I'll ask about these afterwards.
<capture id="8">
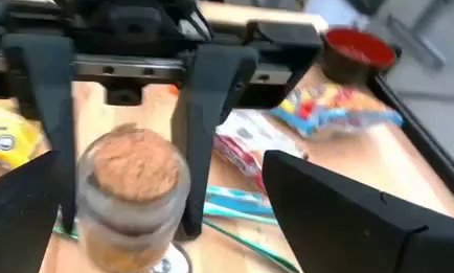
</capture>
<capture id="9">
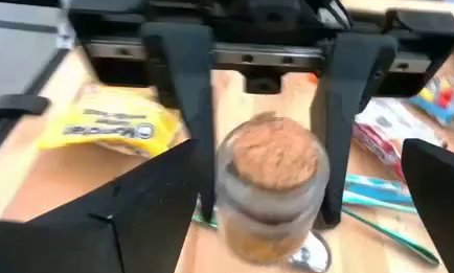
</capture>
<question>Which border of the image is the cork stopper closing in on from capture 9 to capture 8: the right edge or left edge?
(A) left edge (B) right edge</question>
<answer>(A) left edge</answer>
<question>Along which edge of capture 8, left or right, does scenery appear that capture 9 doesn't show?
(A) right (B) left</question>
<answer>(A) right</answer>
